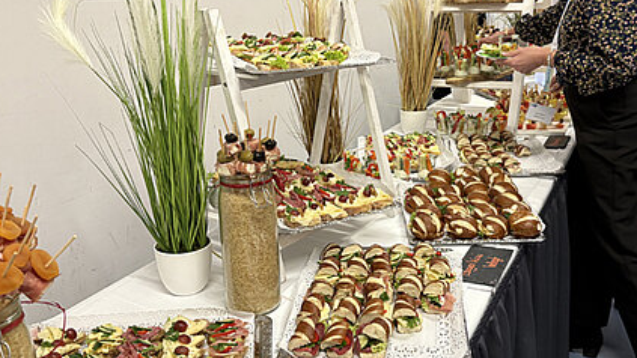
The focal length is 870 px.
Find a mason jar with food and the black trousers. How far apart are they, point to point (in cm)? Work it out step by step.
Mason jar with food: pixel (249, 223), depth ≈ 170.2 cm
Black trousers: pixel (613, 218), depth ≈ 261.8 cm
Offset in the image plane ≈ 99.5 cm
Depth offset = 261.8 − 170.2 = 91.6 cm
Distance = √(offset in the image plane² + depth offset²) = √(99.5² + 91.6²) = 135.2 cm
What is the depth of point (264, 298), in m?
1.783
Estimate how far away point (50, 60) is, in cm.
216.0
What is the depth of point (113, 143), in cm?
240.1
